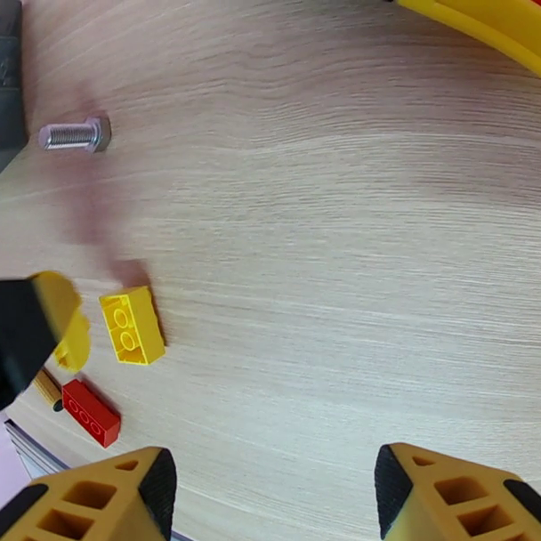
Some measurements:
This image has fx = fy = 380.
Query: Need to align with the silver bolt: what's my horizontal and vertical correction? A rough figure will do.
Result: 12 cm left, then 7 cm up
Query: In the approach direction, what's the distance between the fingertips and the silver bolt? A rough figure will do.
Result: 17 cm
